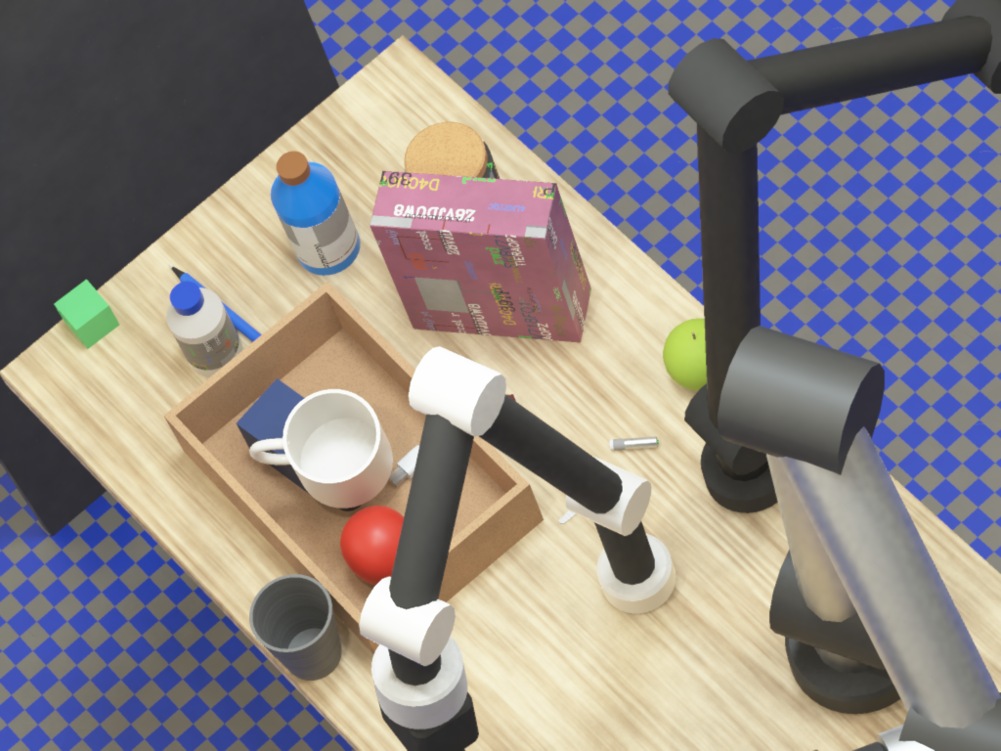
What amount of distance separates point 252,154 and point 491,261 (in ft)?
2.573

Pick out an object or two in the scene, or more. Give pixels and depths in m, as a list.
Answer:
- bottle [201, 328]: 3.576 m
- cup [297, 626]: 3.491 m

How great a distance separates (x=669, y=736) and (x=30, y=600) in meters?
1.222

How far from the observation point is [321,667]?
3.453m

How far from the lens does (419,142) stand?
3.587 m

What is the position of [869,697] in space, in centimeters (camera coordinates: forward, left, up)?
(333.6, -32.3, -28.2)

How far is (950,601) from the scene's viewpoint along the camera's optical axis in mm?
3006

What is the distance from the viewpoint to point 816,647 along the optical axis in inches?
131.88

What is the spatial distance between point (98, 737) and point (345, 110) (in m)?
0.907

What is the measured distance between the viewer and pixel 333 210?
11.810 feet

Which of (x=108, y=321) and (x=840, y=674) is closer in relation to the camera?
(x=840, y=674)

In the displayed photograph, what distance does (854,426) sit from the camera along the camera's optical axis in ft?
9.704

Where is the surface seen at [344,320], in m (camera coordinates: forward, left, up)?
(3.606, 0.147, 0.052)

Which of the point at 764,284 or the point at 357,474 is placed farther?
the point at 764,284

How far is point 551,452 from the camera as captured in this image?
310.0cm

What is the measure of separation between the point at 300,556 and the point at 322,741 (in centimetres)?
82.6

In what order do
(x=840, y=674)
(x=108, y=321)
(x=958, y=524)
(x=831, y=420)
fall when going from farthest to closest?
(x=958, y=524) → (x=108, y=321) → (x=840, y=674) → (x=831, y=420)

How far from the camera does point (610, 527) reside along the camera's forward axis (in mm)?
3297
